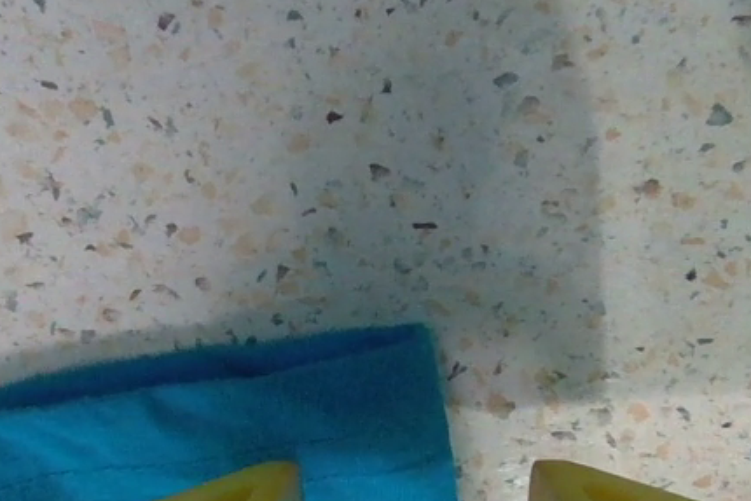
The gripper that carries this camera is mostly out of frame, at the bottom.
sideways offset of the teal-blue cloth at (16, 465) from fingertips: 0.061 m to the left
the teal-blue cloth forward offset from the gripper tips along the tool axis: 0.009 m
